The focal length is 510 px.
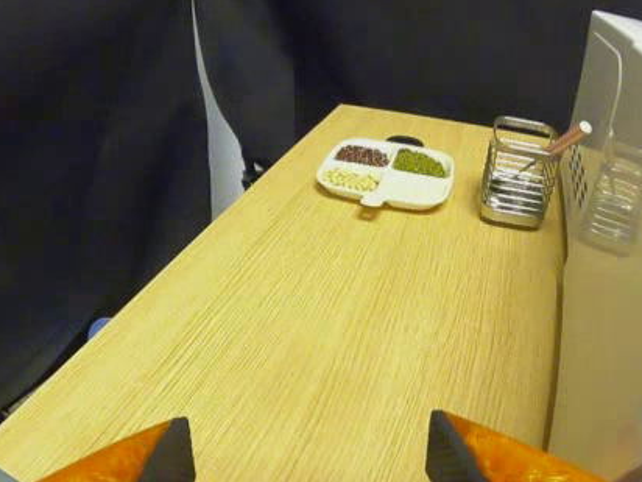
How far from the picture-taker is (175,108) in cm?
93.5

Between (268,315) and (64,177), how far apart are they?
52.1cm

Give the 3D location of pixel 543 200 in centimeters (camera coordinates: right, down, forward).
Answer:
(25.4, -4.9, 52.7)

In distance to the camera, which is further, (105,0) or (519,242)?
(105,0)

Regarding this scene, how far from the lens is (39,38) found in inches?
22.62

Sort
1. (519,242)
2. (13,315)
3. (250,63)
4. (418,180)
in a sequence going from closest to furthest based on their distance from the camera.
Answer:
(519,242) → (418,180) → (13,315) → (250,63)

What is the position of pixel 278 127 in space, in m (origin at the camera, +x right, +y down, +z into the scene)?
(-0.095, -0.290, 1.088)

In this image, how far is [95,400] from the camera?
0.32 metres

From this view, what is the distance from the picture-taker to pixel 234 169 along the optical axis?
3.789 ft

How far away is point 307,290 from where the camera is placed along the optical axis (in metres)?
0.44

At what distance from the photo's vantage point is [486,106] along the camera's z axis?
0.86m

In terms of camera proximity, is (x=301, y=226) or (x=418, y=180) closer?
(x=301, y=226)

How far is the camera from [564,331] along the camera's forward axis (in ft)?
1.22

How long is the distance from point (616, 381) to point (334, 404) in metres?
0.19

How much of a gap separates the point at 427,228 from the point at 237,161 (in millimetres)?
710

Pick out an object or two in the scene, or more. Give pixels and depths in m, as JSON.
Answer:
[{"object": "wooden table", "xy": [307, 350], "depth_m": 0.380}]

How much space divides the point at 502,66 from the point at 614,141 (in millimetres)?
514

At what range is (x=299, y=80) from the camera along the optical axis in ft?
3.35
